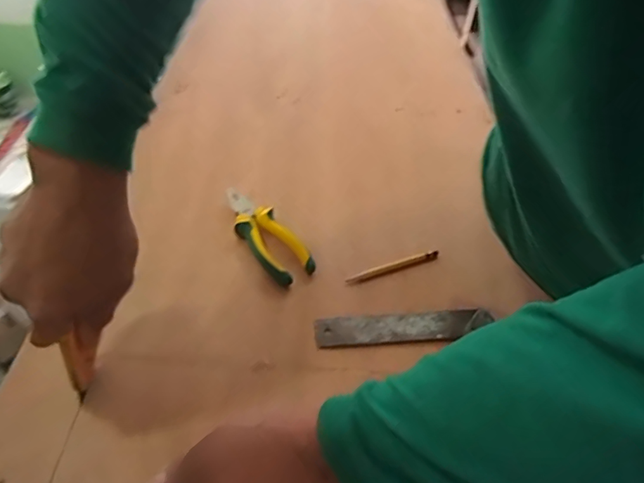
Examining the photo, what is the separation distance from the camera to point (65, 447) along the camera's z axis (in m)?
0.40

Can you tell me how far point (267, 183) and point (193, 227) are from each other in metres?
0.12

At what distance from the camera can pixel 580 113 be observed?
23.1 cm

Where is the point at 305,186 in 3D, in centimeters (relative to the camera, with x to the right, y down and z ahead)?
(-2.3, -7.5, 66.8)

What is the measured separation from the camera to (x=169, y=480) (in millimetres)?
373

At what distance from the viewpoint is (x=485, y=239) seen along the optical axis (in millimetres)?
598

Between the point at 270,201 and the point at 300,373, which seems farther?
the point at 270,201

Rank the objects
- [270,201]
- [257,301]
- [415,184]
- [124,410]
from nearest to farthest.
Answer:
[124,410]
[257,301]
[270,201]
[415,184]

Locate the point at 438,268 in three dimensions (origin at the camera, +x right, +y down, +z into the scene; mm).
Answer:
(135, 31, 571)

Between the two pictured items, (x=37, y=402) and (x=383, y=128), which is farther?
(x=383, y=128)

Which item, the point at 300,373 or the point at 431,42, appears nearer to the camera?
the point at 300,373

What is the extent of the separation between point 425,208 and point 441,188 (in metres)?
0.06

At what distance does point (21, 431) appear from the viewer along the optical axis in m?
0.40

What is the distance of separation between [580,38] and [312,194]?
1.541 feet

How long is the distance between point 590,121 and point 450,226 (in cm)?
39.8

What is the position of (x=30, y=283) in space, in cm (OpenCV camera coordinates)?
(-19.6, 2.8, 33.1)

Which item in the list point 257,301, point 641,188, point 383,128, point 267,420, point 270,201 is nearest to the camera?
point 641,188

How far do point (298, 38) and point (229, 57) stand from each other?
194mm

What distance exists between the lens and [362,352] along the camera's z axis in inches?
18.97

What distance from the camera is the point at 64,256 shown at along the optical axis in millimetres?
322

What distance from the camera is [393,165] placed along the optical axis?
73.9 cm

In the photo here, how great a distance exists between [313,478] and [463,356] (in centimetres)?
15.8

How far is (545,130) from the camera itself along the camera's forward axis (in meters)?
0.27
